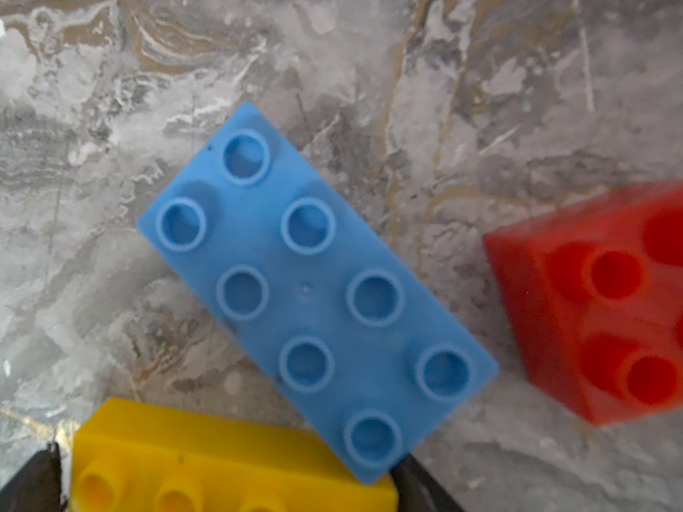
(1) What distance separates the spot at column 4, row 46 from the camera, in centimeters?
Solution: 8.9 cm
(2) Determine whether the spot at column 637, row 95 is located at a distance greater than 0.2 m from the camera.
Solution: nope
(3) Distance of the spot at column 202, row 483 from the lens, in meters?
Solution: 0.080 m
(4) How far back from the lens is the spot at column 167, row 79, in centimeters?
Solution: 9.5 cm
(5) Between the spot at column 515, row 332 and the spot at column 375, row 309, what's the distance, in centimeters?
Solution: 3.8 cm
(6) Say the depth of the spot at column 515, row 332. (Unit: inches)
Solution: 4.2 in
